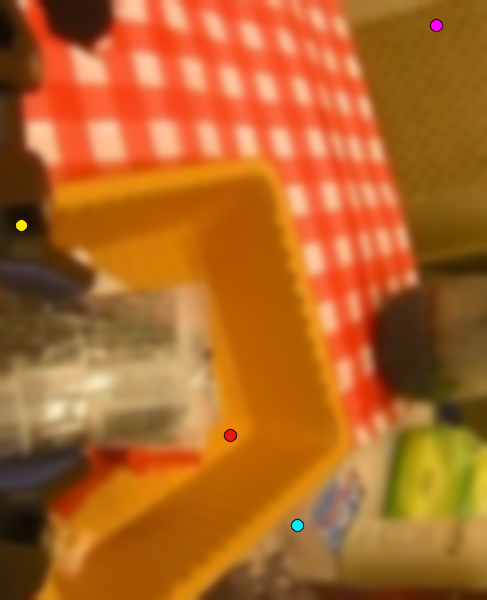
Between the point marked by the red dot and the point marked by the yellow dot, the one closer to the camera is the point marked by the yellow dot.
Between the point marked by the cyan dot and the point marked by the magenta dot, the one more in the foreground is the point marked by the cyan dot.
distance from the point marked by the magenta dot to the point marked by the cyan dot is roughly 110 cm
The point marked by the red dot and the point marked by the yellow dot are 36 cm apart.
